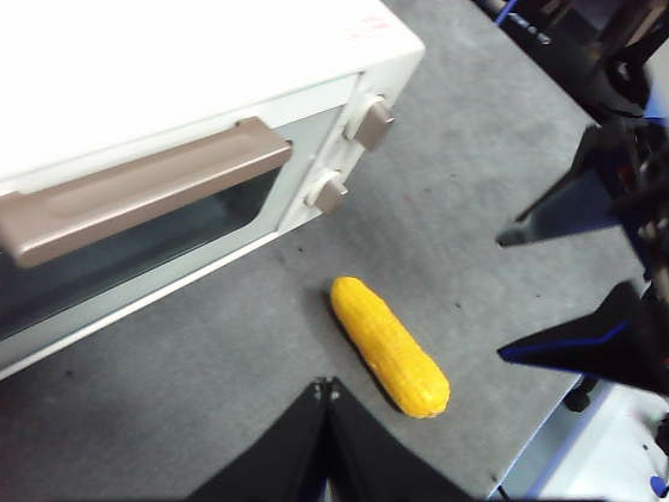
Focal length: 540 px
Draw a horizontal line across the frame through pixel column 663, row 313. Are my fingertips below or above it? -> Below.
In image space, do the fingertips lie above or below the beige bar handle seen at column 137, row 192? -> Below.
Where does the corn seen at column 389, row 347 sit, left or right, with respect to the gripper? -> Right.
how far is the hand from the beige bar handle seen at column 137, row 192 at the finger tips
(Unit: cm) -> 13.5 centimeters.
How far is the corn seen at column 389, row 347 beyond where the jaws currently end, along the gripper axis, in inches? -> 10.9 inches.
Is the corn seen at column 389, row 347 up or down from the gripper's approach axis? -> Down.
